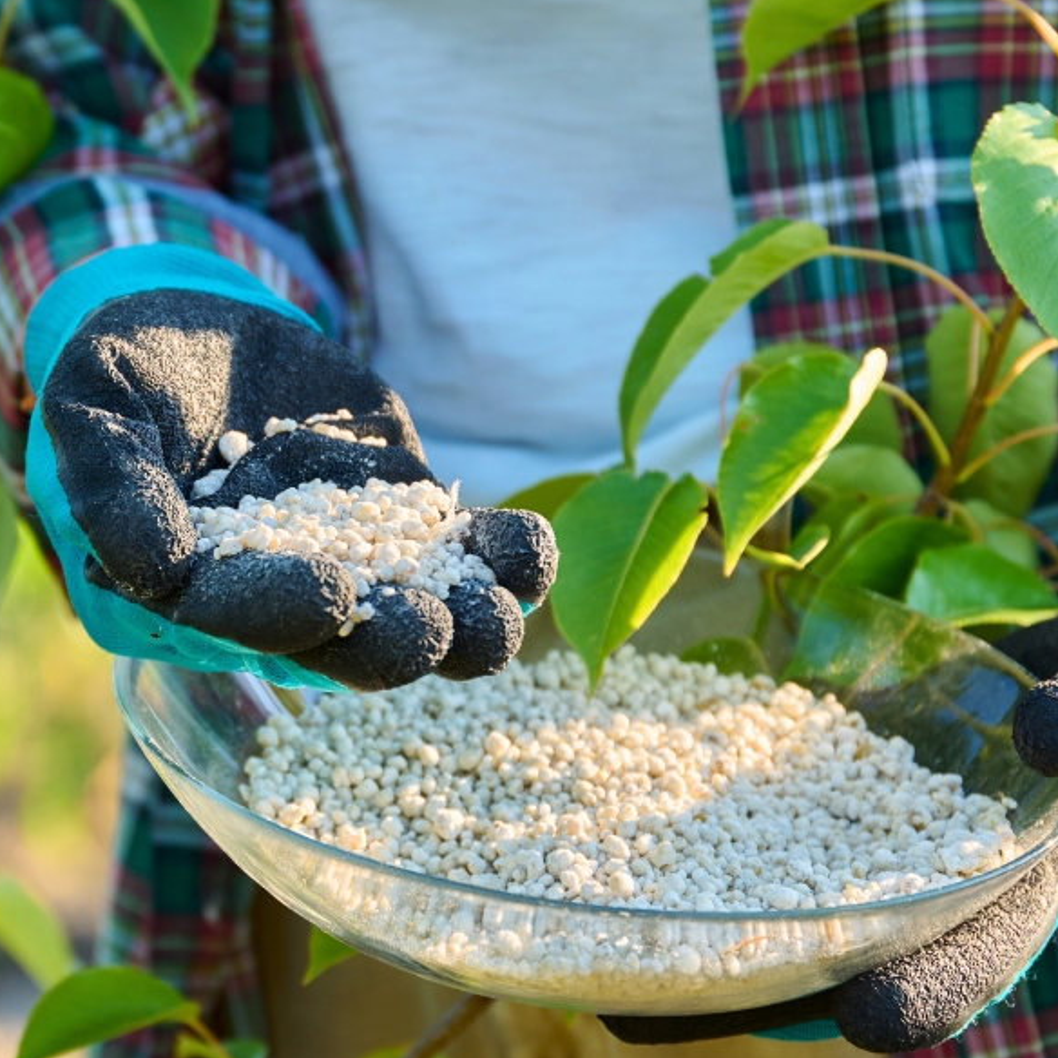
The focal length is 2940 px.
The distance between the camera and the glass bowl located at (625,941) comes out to 682 mm.
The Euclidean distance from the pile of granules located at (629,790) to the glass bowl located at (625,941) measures 106 mm.
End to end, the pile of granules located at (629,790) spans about 204 mm.
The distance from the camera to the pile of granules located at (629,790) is 784 mm.
